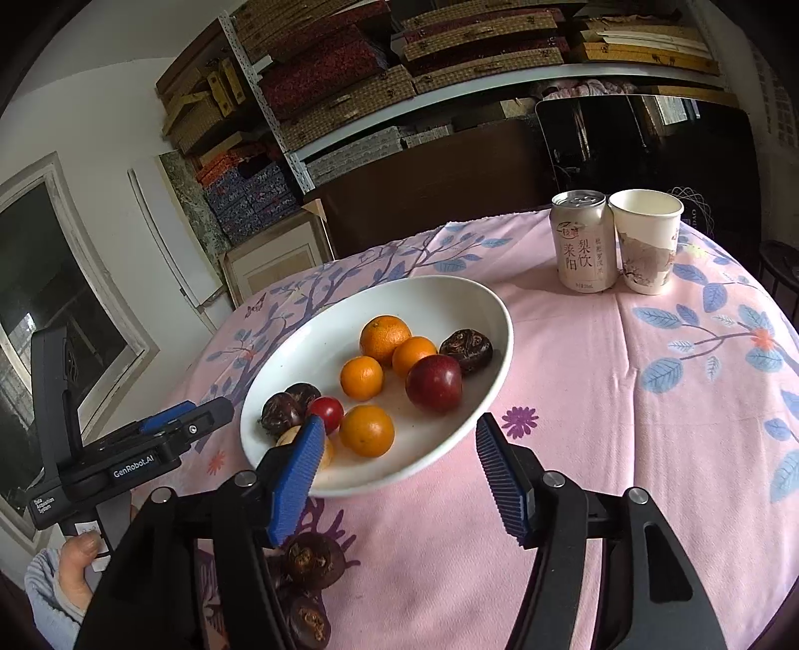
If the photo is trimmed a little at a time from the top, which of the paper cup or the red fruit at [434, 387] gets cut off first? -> the paper cup
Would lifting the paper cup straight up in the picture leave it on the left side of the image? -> no
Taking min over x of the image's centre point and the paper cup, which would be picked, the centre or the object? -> the centre
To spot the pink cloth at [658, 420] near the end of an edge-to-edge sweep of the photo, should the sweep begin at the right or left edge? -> left
